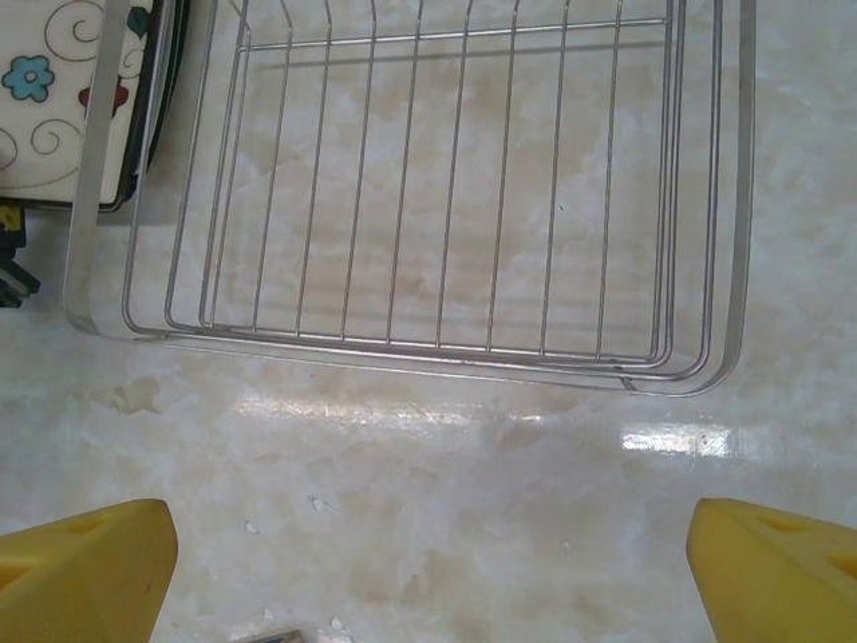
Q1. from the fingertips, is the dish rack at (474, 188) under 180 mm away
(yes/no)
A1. No

